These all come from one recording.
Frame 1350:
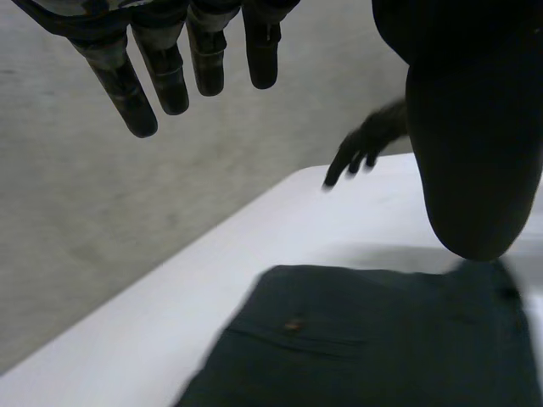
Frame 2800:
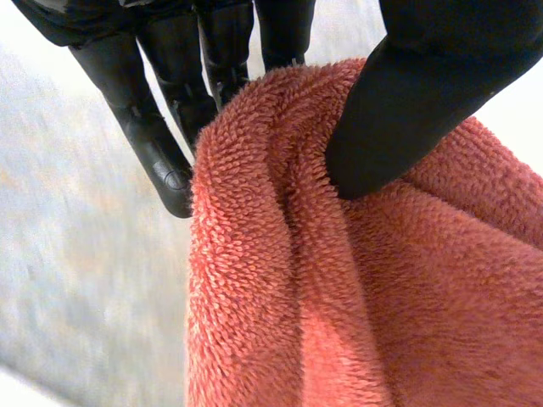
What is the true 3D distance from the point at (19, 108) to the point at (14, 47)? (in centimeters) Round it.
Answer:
9 centimeters.
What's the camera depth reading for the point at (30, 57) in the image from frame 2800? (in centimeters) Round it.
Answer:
51 centimeters.
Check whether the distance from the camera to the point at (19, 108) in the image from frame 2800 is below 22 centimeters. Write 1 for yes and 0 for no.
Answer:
0
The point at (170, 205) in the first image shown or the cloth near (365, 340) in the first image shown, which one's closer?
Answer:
The cloth near (365, 340) in the first image shown.
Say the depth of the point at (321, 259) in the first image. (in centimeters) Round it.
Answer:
49 centimeters.
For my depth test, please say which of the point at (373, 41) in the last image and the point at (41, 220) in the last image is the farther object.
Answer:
The point at (373, 41) in the last image.
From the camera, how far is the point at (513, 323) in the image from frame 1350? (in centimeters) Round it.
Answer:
28 centimeters.
